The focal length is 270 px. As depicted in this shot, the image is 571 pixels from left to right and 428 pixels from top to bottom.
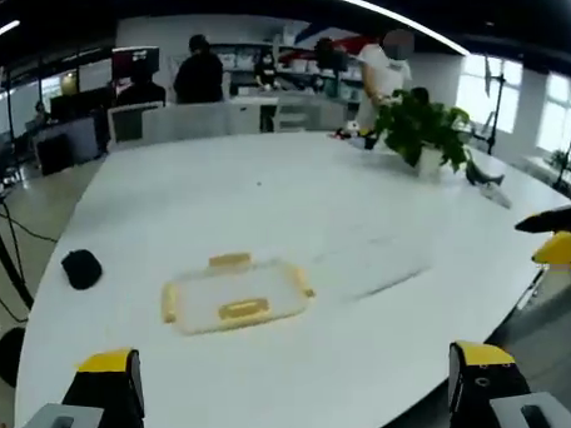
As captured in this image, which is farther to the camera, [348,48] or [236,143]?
[348,48]

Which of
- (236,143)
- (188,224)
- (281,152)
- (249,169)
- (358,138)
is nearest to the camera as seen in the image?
(188,224)

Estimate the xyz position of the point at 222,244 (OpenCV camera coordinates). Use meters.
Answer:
(-0.110, 0.052, 0.451)

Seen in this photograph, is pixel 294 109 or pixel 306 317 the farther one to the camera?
pixel 294 109

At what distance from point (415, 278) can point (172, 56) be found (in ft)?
14.983

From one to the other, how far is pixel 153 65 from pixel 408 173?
2.693 meters

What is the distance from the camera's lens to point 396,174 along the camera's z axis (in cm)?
83.1

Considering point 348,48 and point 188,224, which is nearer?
point 188,224

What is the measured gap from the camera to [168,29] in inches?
127.14

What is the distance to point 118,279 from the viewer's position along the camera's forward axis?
1.151 ft

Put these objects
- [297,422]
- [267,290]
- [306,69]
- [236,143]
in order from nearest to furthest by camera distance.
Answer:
[297,422] → [267,290] → [236,143] → [306,69]

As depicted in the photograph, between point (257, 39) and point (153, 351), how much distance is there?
16.417 ft

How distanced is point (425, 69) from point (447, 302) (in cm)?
659.5

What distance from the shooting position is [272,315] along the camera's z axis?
322 millimetres

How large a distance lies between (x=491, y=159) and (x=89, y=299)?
204.6cm

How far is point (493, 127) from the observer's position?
1720 mm

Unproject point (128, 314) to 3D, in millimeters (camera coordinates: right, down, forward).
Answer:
(-216, 133, 297)

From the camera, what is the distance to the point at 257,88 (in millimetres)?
3904

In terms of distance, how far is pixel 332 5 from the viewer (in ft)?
12.753

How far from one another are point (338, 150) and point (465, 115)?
51.4 cm

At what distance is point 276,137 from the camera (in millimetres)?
1164

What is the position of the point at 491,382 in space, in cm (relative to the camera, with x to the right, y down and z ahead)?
(7.3, 5.9, 5.9)

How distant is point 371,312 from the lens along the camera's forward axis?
33.0cm
